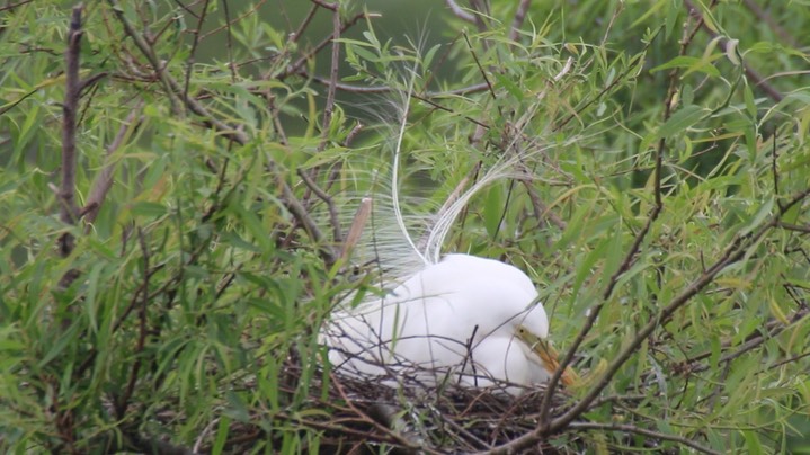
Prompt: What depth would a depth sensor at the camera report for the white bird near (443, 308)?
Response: 321 centimeters

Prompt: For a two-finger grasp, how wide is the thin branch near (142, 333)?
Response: 1 centimeter

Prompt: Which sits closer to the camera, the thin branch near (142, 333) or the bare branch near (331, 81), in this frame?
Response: the thin branch

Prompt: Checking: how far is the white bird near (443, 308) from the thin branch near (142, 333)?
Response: 73 centimeters

